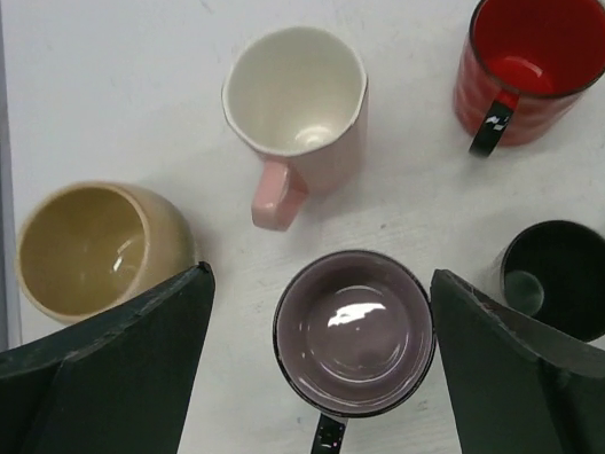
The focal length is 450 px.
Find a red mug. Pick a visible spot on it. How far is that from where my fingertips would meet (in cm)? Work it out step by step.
Where the fingertips would meet: at (319, 277), depth ≈ 14.9 cm
Red mug: at (539, 45), depth ≈ 33.4 cm
Ahead = object depth − fingertip depth = 33.4 − 14.9 = 18.5 cm
Right of the fingertips ≈ 15.8 cm
Down from the fingertips ≈ -15.1 cm
Straight-line distance = √(ahead² + right² + down²) = √(18.5² + 15.8² + (-15.1)²) = 28.6 cm
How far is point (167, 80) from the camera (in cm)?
38.5
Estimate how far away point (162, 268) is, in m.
0.266
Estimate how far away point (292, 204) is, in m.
0.281
